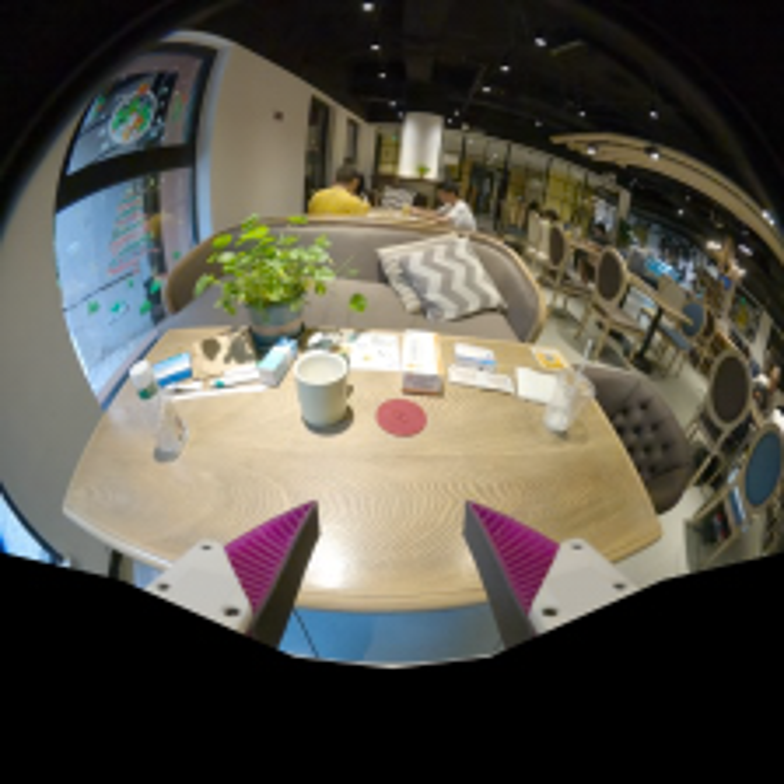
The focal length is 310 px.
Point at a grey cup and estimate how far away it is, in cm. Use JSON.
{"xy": [323, 390], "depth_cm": 44.6}
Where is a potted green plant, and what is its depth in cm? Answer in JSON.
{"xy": [267, 271], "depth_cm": 55.2}
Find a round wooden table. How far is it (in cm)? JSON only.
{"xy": [369, 491], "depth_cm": 41.7}
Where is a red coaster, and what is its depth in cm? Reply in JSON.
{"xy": [400, 418], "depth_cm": 53.7}
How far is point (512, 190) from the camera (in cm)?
485.4
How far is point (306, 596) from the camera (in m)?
0.289
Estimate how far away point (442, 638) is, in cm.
76.5
